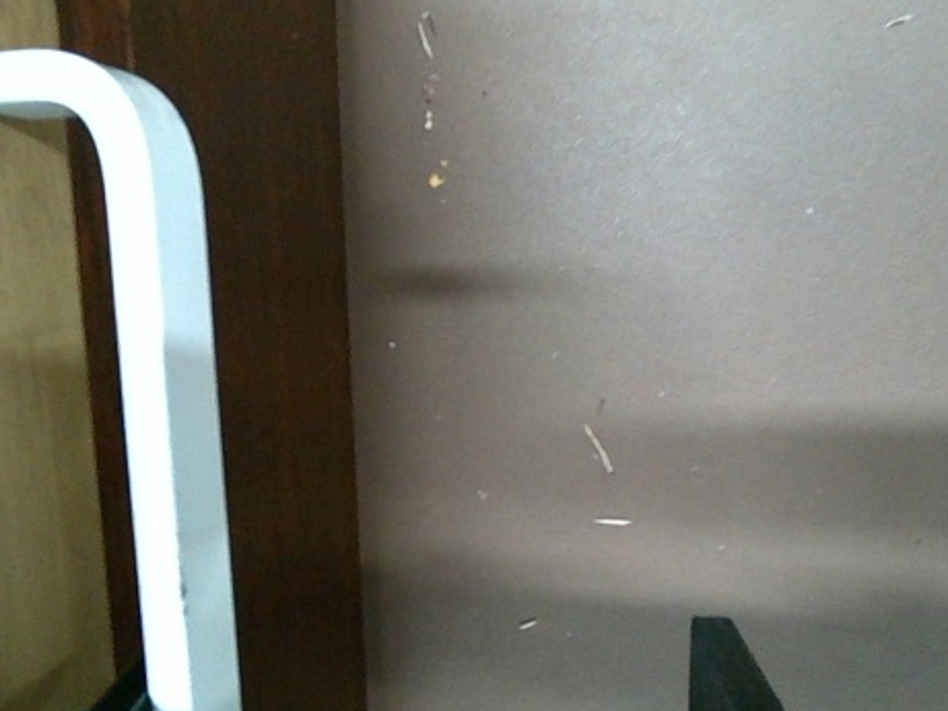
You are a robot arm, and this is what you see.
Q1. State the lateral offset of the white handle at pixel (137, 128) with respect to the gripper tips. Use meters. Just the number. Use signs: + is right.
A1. -0.043

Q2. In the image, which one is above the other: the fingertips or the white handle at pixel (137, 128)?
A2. the white handle at pixel (137, 128)

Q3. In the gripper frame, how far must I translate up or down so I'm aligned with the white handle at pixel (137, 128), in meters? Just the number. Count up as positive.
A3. +0.096

